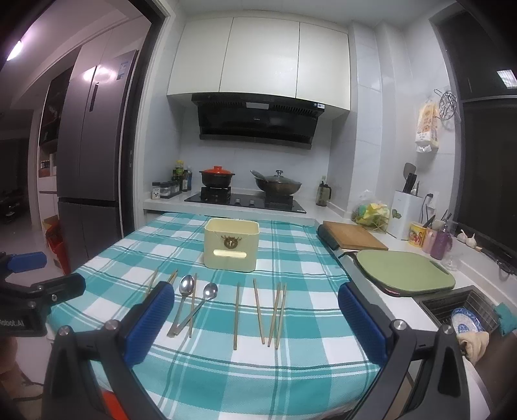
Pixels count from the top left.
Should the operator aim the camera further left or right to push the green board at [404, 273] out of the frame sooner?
left
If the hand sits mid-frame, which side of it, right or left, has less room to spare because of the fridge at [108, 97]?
left
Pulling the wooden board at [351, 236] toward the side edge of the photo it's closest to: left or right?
right
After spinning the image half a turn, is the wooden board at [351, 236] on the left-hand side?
yes
